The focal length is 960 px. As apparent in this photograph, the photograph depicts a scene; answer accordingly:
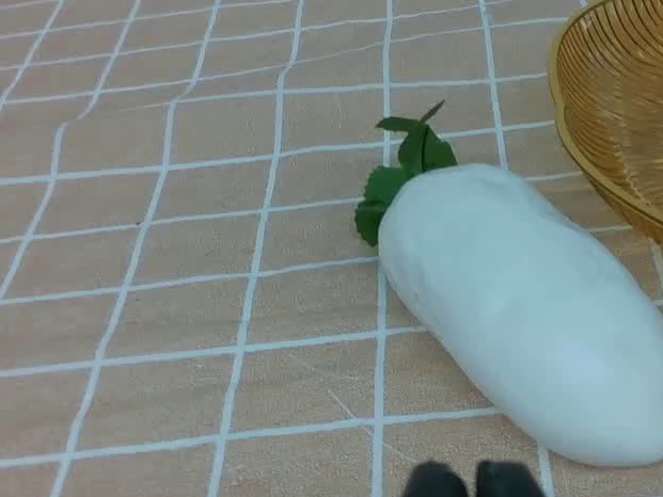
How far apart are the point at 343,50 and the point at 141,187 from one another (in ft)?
0.414

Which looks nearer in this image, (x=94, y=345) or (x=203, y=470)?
(x=203, y=470)

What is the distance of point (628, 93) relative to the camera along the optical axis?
0.386m

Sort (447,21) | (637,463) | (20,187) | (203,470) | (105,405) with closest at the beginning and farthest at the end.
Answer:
(637,463) < (203,470) < (105,405) < (20,187) < (447,21)

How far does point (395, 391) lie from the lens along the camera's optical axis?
0.962ft

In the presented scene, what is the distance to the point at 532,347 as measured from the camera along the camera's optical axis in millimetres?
244

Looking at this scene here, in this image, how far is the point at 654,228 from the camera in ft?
0.947

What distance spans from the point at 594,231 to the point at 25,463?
0.656 ft

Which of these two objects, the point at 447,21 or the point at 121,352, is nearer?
the point at 121,352

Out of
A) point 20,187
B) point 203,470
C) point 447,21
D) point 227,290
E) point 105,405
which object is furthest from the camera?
point 447,21

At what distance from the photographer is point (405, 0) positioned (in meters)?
0.504

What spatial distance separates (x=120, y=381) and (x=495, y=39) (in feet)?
0.796

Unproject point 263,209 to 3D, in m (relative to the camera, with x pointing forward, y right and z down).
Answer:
(0.383, -0.026, -0.015)

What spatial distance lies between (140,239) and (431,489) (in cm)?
29.1

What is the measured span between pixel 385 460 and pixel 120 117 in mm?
244

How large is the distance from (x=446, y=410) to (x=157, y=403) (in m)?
0.093

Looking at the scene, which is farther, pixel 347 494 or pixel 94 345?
pixel 94 345

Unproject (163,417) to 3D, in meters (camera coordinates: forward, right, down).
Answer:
(0.305, -0.052, 0.053)

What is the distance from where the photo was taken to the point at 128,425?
306 mm

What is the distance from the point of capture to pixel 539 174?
1.203ft

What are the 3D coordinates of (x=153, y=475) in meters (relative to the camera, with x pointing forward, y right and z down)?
(0.288, -0.052, 0.066)

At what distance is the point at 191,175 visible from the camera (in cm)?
41.1

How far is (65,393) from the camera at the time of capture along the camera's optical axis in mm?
323
